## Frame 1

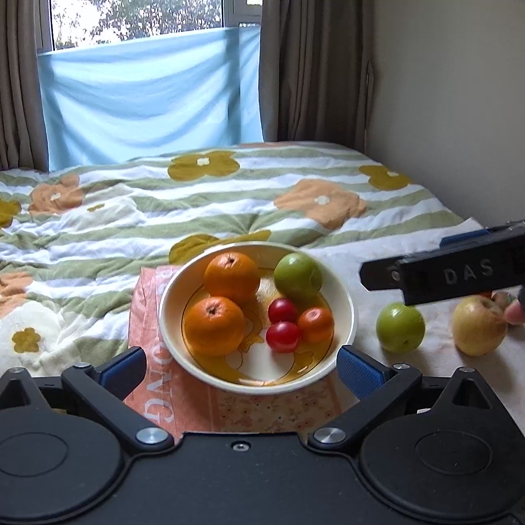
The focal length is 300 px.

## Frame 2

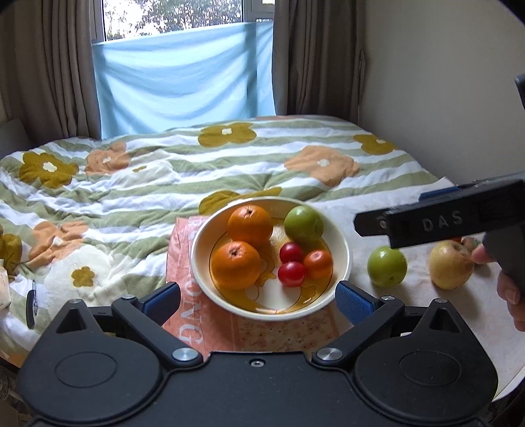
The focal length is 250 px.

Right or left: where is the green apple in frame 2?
right
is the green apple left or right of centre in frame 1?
right
